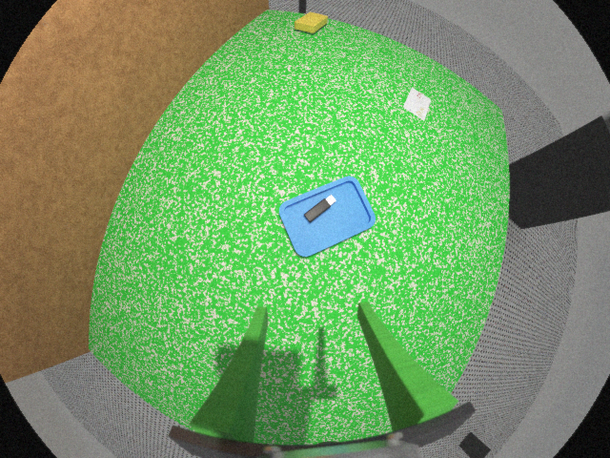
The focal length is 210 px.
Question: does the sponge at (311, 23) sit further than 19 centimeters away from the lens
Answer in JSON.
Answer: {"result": true}

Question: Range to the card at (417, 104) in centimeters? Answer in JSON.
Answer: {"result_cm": 35.9}

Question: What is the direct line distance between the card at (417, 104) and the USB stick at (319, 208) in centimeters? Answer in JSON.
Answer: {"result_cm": 33.6}

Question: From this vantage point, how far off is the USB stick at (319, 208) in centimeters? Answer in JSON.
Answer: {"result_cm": 30.9}

